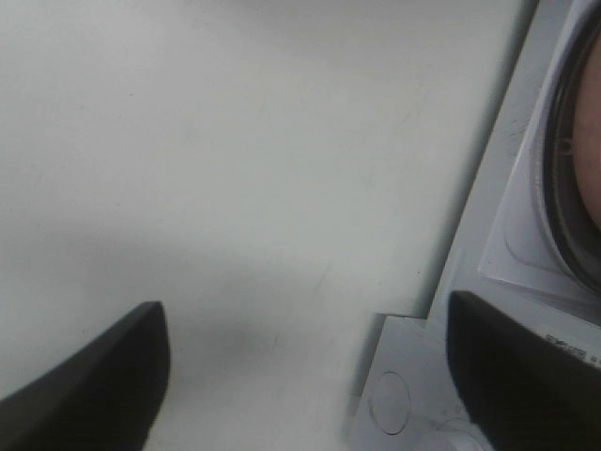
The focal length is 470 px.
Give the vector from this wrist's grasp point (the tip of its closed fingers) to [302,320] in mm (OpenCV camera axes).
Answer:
(1, 43, 190)

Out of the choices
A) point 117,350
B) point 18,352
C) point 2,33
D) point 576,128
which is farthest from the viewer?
point 576,128

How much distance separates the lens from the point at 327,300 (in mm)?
314

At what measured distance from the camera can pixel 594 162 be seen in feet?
0.88

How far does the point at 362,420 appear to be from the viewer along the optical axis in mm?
303

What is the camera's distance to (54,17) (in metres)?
0.22

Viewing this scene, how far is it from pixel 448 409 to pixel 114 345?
0.21 meters

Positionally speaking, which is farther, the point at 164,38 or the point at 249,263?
the point at 249,263

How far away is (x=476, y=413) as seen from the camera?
104 millimetres

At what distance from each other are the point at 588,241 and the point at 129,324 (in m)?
0.31

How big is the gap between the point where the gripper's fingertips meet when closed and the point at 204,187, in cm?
16.1

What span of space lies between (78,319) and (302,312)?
13.3cm

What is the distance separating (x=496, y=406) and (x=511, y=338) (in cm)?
1.4

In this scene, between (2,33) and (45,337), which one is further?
(45,337)

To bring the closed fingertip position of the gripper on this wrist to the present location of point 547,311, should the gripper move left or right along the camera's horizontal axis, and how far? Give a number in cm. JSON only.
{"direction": "right", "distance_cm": 11.5}

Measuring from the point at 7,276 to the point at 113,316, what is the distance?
175 mm

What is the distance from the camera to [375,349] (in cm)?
34.0

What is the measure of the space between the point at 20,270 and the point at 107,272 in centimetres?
4.0

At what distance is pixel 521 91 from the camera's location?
0.31 metres

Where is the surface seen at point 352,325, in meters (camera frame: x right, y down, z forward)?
(0.036, 0.082, 0.328)

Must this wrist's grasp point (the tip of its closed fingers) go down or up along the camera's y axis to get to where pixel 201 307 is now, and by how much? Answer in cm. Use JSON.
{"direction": "down", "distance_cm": 2.8}

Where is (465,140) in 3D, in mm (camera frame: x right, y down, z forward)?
(115, -48, 331)

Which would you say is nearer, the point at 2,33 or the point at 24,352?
the point at 2,33

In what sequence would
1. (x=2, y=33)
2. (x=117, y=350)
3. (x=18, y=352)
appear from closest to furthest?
(x=117, y=350) < (x=2, y=33) < (x=18, y=352)

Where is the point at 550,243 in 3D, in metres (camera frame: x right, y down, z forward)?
(0.163, 0.023, 0.309)

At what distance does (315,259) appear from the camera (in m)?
0.30

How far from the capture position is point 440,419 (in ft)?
0.82
